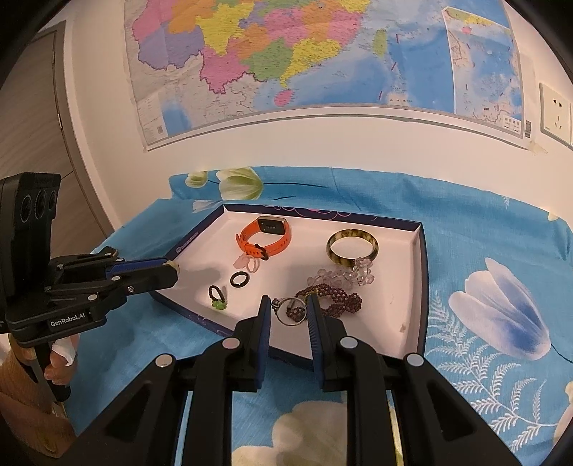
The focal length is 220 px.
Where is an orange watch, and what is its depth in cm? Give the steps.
Position in the image: (275, 225)
Edge pixels: (244, 252), (287, 222)
Size in pixels = √((287 − 244)² + (252 − 222)²) = 52 px
Physical size ≈ 6.6 cm
Distance = focal length × physical size / size in pixels = 220 × 6.6 / 52 = 27.9 cm
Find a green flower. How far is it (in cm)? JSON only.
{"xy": [239, 183], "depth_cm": 44.1}
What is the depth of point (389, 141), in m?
0.286
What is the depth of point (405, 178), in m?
0.298
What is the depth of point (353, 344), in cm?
7.6
